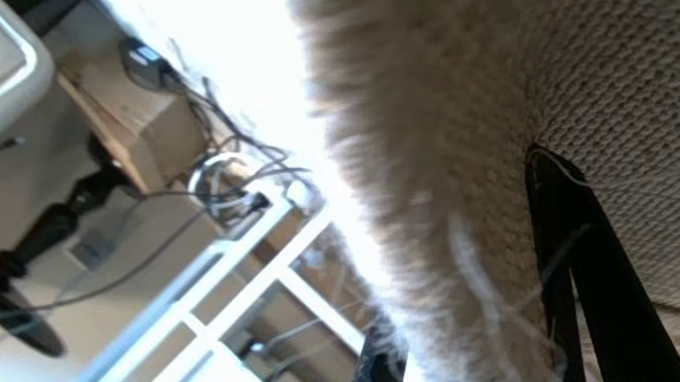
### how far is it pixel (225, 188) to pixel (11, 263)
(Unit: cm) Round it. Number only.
58

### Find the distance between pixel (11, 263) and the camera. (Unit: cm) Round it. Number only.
176

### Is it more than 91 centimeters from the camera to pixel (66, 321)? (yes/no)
Yes.

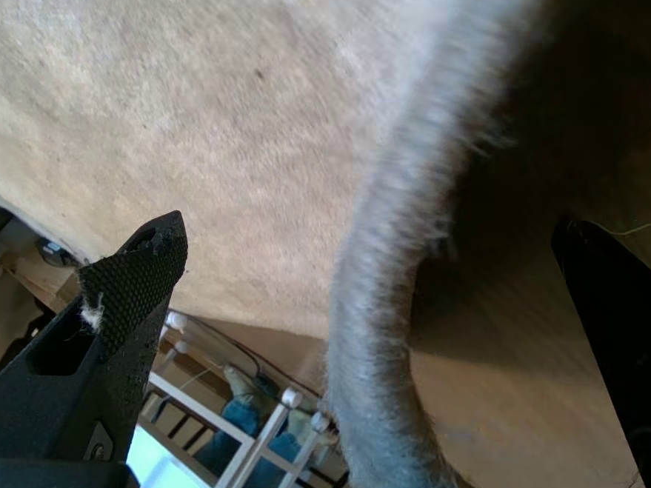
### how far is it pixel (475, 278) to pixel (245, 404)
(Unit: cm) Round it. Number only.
144

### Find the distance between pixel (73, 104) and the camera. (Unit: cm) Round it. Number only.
41

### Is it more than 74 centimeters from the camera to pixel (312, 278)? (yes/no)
No.

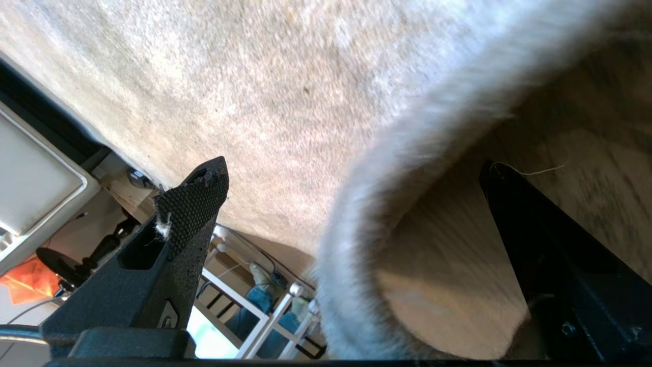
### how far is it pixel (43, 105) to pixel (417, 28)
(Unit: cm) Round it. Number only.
169

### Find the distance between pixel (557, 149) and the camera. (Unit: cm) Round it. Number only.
15

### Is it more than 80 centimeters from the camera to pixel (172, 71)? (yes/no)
No.

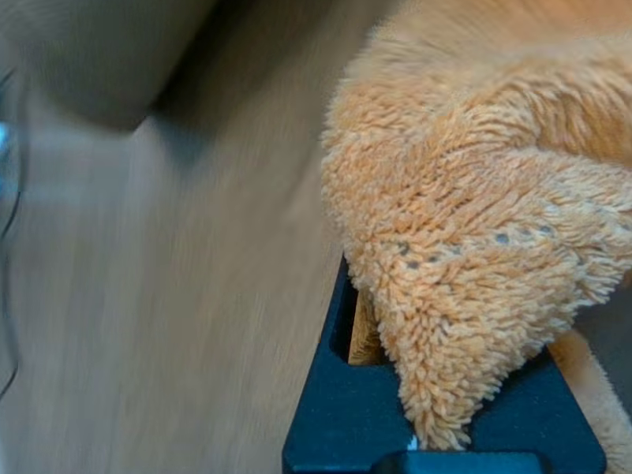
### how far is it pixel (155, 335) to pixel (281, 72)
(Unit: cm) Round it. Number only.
30

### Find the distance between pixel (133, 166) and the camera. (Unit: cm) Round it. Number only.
54

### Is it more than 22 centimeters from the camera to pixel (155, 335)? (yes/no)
Yes.

